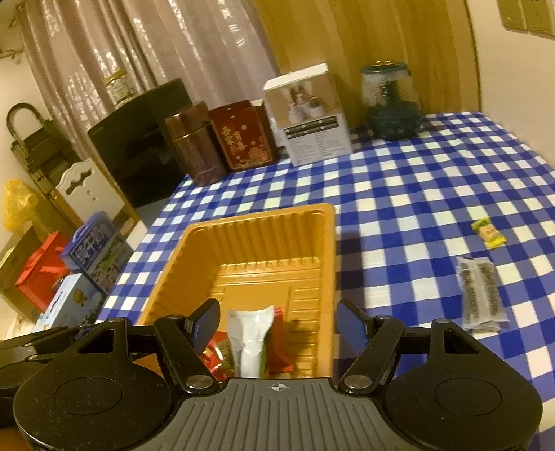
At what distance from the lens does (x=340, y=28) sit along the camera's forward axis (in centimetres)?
48.0

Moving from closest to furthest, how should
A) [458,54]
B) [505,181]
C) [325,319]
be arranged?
[325,319], [505,181], [458,54]

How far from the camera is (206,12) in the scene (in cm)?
109.9

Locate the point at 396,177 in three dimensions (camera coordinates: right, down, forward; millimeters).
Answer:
(205, -85, 428)

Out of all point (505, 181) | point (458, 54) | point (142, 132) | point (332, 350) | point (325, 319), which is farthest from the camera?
point (142, 132)

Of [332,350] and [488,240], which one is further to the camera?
[488,240]

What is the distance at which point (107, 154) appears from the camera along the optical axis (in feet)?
2.750

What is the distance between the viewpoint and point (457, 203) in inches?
13.04

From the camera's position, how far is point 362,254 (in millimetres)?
327

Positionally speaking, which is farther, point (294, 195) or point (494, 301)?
point (294, 195)

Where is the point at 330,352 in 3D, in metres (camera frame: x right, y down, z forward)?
(0.040, 0.094, 0.184)

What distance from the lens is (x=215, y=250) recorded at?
390 mm

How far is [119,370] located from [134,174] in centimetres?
99.1

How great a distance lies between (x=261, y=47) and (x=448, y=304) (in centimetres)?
143.8

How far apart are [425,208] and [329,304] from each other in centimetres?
23.2

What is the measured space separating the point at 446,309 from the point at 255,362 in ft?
0.642

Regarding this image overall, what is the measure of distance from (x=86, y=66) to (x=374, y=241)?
2.018 meters

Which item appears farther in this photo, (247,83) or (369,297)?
(247,83)

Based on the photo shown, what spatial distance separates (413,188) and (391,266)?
0.166m

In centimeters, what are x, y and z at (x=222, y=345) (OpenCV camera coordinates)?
(-5.5, 11.8, 24.3)

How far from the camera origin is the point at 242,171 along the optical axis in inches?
25.31

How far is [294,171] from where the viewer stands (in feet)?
1.829

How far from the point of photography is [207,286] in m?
0.366
